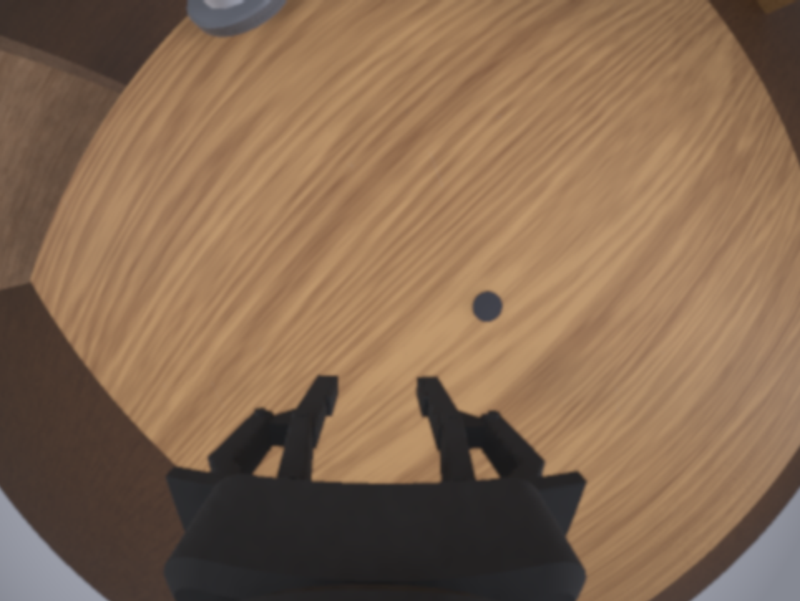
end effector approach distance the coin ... 0.083 metres.
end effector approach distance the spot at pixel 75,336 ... 0.107 metres.
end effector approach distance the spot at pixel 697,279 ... 0.073 metres.
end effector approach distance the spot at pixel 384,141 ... 0.083 metres.
